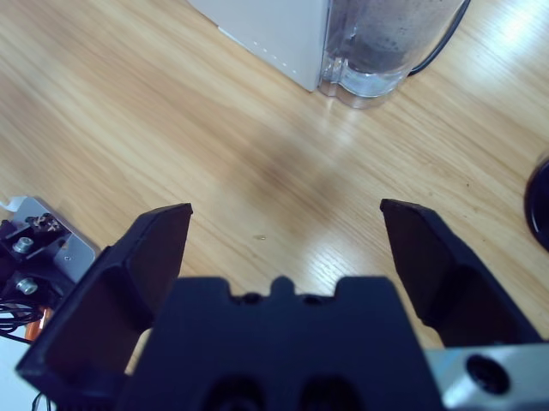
**Question:** what's the gap in depth from the spot at pixel (439, 265) to the spot at pixel (350, 166)
[inches]
**Answer:** Roughly 7.2 inches farther from the camera.

**Question:** what's the gap in depth from the spot at pixel (17, 278) to the spot at pixel (69, 202)
[inches]
**Answer:** Roughly 1.7 inches farther from the camera.

**Question:** what's the gap in depth from the spot at pixel (443, 15) to the spot at pixel (535, 61)
[inches]
**Answer:** Roughly 4.2 inches farther from the camera.

**Question:** Please tell me the depth of the spot at pixel (203, 86) as seen from the camera. [inches]
**Answer:** The camera is 10.8 inches from the spot at pixel (203, 86).

